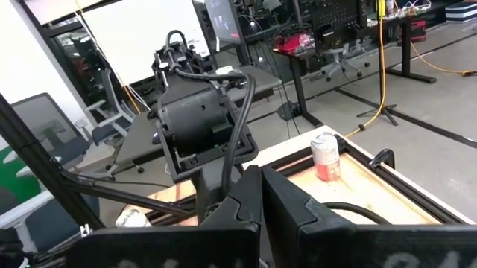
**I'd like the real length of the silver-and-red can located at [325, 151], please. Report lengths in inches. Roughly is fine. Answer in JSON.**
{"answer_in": 5}

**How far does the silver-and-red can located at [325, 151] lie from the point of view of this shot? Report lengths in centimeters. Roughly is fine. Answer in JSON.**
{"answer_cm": 61}

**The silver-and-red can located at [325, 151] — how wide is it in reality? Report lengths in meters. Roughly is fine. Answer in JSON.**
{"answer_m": 0.06}

